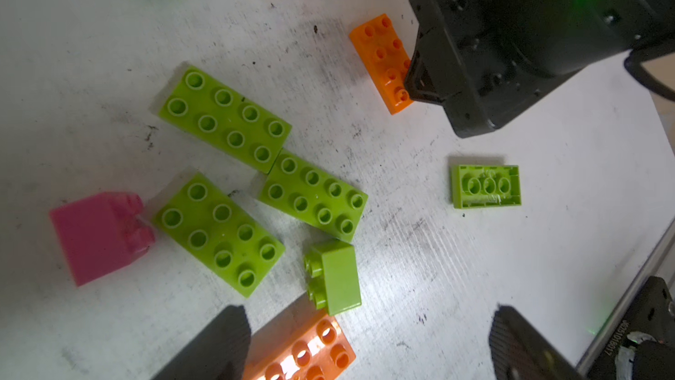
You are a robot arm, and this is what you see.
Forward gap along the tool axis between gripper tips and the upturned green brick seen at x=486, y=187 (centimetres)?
Roughly 14.4 cm.
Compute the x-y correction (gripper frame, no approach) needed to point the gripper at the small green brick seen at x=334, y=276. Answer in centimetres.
1.9 cm left, 4.3 cm down.
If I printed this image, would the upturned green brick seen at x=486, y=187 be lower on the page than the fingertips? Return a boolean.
False.
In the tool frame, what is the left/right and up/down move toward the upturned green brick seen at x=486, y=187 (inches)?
3.7 in right, 1.9 in down.
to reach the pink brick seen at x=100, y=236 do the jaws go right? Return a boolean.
False
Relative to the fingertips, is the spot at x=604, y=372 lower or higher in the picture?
Lower.
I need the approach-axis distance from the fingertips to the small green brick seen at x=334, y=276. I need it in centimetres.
Roughly 5.6 cm.
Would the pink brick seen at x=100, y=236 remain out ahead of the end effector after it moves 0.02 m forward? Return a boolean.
True
